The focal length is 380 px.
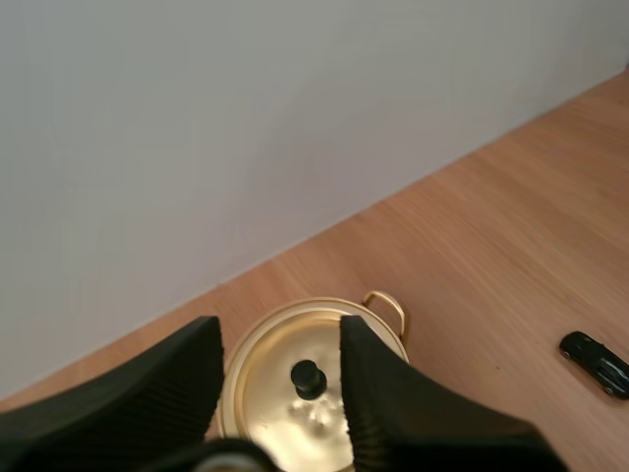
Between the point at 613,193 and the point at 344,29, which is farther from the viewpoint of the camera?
the point at 613,193

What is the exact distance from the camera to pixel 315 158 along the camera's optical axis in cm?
45.3

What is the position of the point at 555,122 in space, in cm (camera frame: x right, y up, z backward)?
(36.2, 17.4, -58.6)

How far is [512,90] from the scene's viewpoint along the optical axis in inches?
21.12

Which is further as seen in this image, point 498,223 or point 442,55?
point 498,223

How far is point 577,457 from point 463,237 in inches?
9.83

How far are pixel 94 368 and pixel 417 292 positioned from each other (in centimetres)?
40.5

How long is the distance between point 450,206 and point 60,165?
44.6 centimetres

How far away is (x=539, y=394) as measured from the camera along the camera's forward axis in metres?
0.351

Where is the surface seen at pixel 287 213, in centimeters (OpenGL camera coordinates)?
(-4.3, 2.7, -48.7)

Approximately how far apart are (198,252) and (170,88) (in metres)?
0.198

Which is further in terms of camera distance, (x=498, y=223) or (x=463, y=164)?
(x=463, y=164)

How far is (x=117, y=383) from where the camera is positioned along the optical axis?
0.076 m

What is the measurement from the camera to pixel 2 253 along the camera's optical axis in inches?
13.86

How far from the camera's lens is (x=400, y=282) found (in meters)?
0.460

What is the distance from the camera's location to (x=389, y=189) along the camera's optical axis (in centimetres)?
54.7

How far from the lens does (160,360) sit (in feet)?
0.282

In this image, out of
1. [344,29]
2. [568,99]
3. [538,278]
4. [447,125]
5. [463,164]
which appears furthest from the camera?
[568,99]

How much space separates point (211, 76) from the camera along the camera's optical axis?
0.340 metres

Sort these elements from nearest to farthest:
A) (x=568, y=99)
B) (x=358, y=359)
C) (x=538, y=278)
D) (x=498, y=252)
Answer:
1. (x=358, y=359)
2. (x=538, y=278)
3. (x=498, y=252)
4. (x=568, y=99)

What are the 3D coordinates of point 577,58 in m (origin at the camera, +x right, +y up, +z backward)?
(0.377, 0.260, -0.557)

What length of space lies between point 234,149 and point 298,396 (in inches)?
9.73

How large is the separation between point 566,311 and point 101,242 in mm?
489
